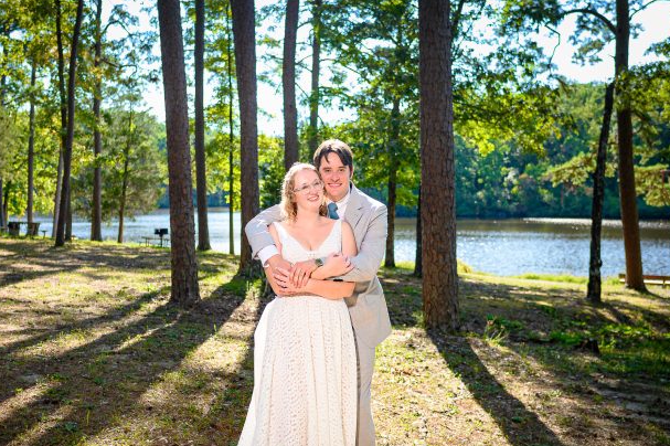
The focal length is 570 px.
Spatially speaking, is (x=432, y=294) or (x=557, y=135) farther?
(x=557, y=135)

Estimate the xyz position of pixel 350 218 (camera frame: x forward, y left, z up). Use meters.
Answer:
(3.62, -0.09, 0.03)

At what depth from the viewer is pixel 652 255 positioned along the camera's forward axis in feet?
119

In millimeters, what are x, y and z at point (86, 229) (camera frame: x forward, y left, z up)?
(73949, 32952, -788)

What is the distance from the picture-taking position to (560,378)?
7415mm

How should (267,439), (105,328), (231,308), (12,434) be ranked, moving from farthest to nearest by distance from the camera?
(231,308), (105,328), (12,434), (267,439)

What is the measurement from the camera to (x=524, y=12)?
1495 centimetres

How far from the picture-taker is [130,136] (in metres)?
33.1

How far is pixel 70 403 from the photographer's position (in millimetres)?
5375

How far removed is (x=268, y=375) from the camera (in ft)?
11.3

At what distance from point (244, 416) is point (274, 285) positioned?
2.67 meters

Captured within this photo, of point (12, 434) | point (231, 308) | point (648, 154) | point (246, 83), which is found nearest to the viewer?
point (12, 434)

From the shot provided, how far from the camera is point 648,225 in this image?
6680 cm

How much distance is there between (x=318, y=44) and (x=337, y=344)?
20.0 m

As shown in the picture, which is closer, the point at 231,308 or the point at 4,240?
the point at 231,308

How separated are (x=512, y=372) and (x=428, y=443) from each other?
2.78 m

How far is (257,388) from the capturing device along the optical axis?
350 cm

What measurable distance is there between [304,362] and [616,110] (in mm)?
13569

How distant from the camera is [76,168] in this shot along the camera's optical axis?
119 ft

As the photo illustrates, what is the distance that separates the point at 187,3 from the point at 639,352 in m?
17.1

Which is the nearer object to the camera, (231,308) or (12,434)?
(12,434)

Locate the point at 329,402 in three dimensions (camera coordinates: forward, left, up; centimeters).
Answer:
(340, 4, -106)

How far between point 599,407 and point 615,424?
20.8 inches
